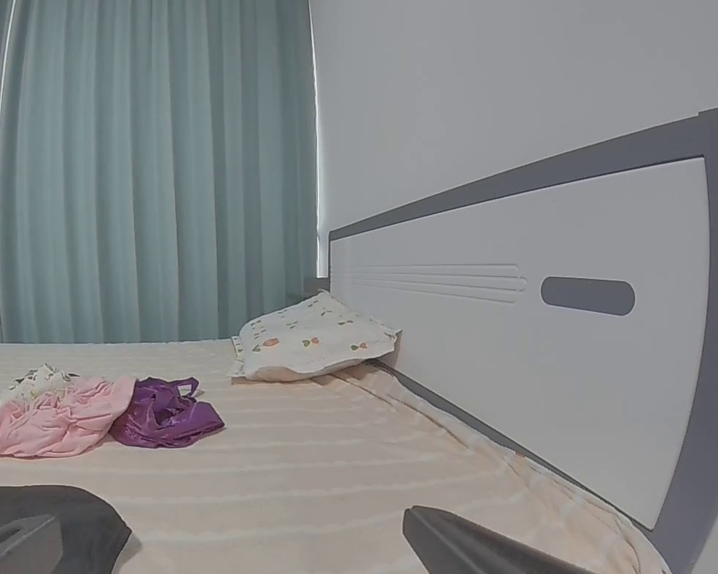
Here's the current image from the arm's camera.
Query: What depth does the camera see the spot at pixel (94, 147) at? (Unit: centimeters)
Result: 154.8 centimeters
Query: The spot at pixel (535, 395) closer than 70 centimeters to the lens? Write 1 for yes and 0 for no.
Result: 1
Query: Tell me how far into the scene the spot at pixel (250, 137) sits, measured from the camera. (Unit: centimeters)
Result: 185.0 centimeters
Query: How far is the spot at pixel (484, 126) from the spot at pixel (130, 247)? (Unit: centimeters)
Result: 163.0 centimeters
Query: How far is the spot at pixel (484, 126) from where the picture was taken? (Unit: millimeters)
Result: 712 millimeters
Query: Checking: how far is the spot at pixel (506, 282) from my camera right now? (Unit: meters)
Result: 0.653 meters
